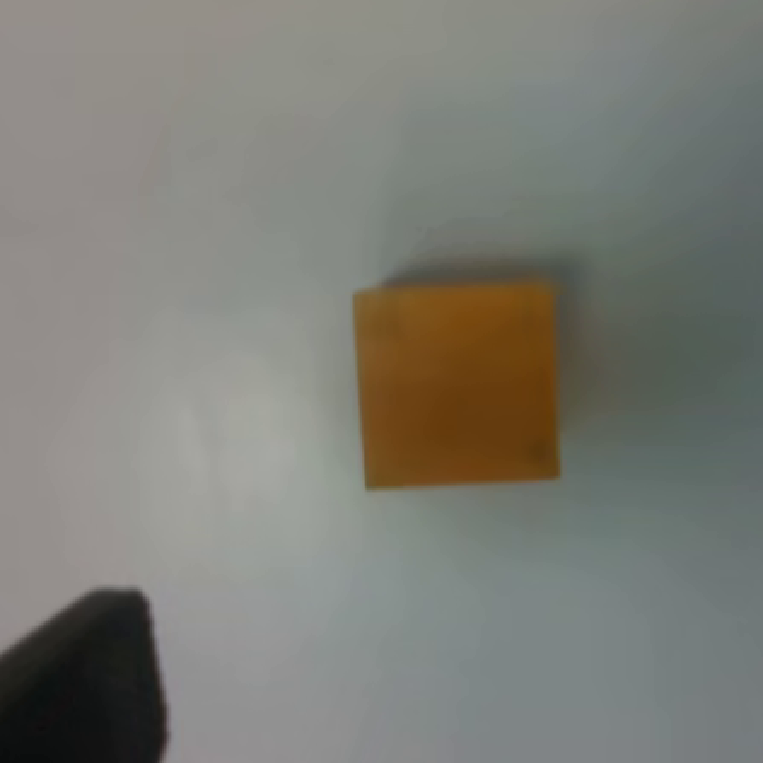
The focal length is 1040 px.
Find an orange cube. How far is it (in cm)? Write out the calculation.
Location: (458, 383)
Endpoints: (453, 282), (462, 481)
Size in pixels = sqrt((462 - 453)^2 + (481 - 282)^2) = 199 px
Physical size ≈ 3.9 cm
Distance from the camera = focal length * physical size / size in pixels = 1040 * 3.9 / 199 = 20.4 cm
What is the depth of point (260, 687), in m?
0.24
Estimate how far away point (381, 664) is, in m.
0.24
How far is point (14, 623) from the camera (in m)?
0.24
